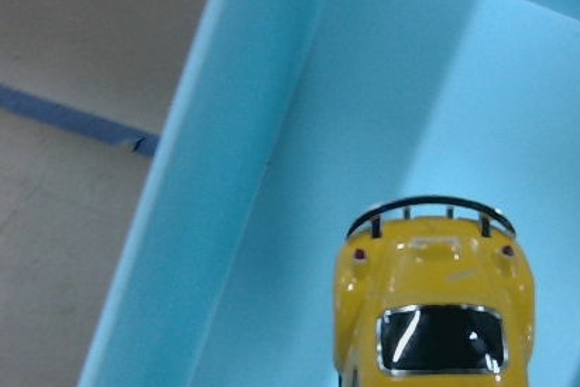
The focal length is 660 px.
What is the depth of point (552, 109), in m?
0.275
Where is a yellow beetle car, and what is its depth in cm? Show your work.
Pixel: (435, 283)
Opposite edges: (340, 384), (527, 384)
Span in the image = 527 − 340 = 187 px
Real span ≈ 4.4 cm
Depth = focal length × real span ÷ span in the image = 660 × 4.4 ÷ 187 = 15.5 cm
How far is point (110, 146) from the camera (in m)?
0.283
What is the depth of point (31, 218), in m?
0.288
